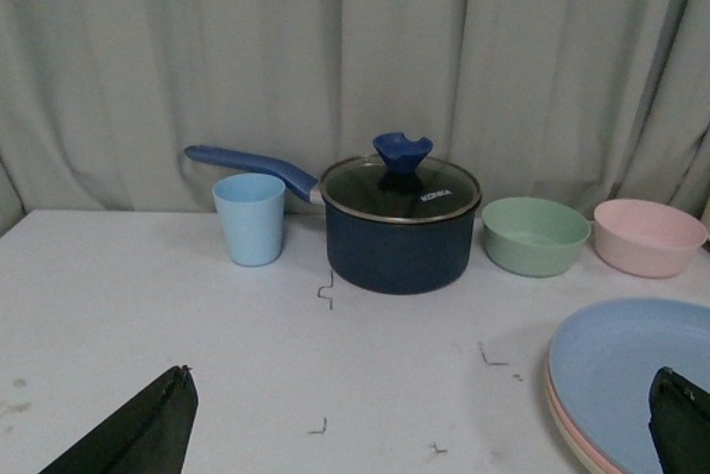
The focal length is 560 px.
so is the light blue plate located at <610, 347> left of the tool tip or what
Write 1 for yes and 0 for no.

0

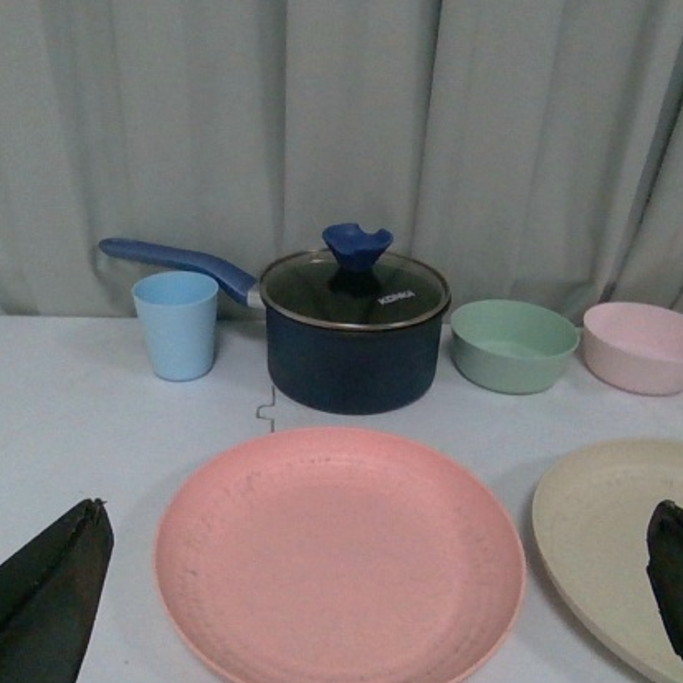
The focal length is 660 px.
so is the beige plate located at <597, 498> left of the tool tip or what
Write 1 for yes and 0 for no.

0

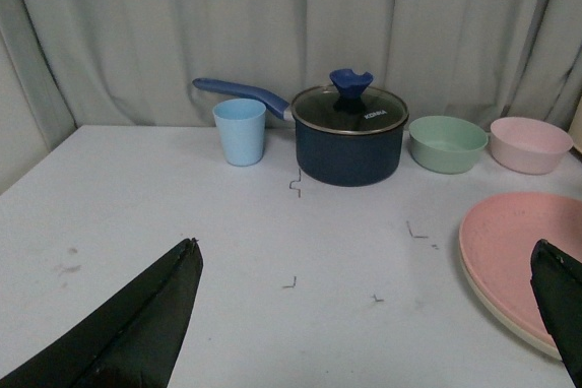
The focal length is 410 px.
so is the pink plate located at <502, 228> left of the tool tip or what
Write 1 for yes and 0 for no.

0

